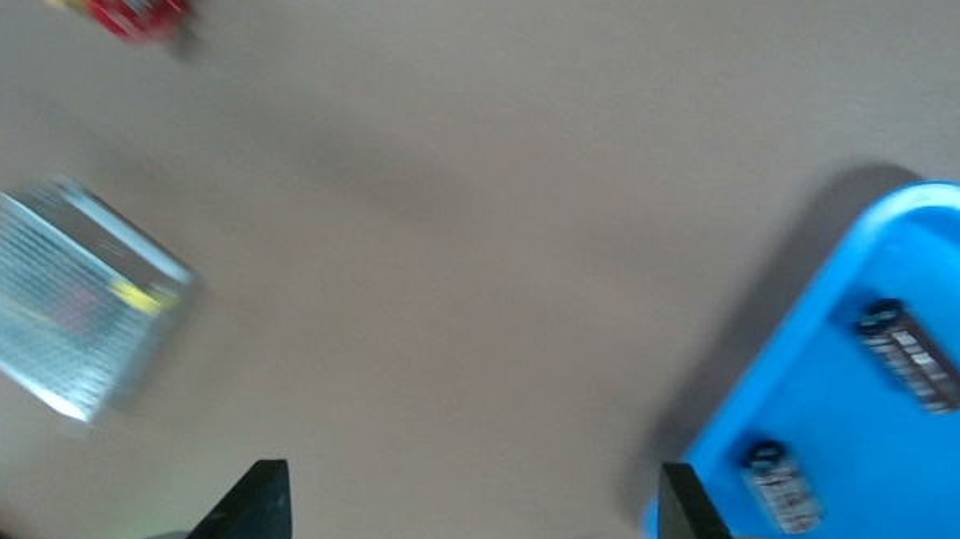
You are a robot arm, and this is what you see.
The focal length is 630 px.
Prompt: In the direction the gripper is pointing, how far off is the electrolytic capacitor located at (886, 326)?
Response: around 158 millimeters

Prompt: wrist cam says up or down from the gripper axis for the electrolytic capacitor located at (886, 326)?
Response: up

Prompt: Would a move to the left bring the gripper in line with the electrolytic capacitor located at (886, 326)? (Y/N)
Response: N

